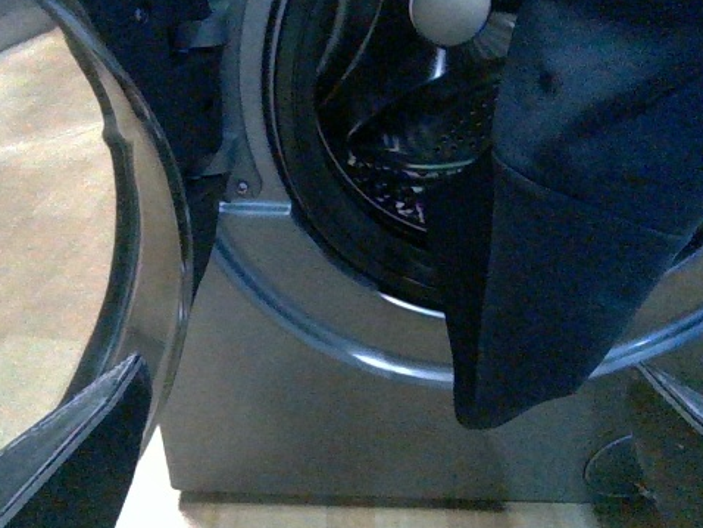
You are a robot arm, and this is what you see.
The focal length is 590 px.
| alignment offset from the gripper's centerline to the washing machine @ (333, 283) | Left 0.005 m / down 0.197 m. |
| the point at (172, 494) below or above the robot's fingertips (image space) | Below. |
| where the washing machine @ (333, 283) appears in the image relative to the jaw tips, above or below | Above. |
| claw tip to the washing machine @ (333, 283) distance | 0.408 m. |
